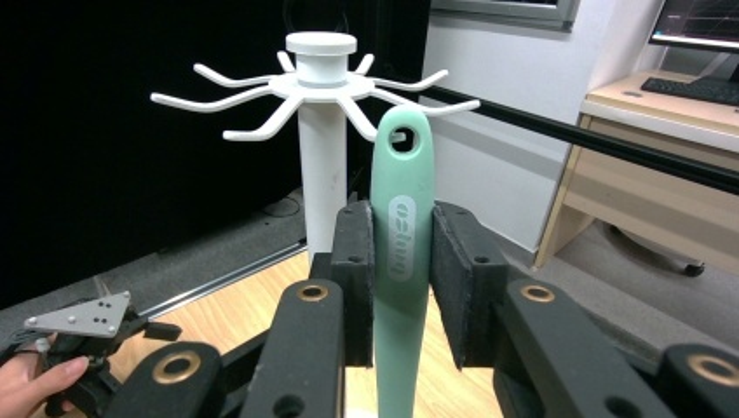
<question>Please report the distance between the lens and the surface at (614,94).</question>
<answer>The depth is 119.4 cm.</answer>
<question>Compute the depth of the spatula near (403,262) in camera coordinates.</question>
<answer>About 10.9 cm.</answer>
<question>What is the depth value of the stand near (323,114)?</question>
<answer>I'd say 13.7 cm.</answer>
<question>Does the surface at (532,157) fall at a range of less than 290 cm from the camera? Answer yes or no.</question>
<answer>Yes</answer>
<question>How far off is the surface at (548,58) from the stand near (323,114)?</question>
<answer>Approximately 135.0 cm.</answer>
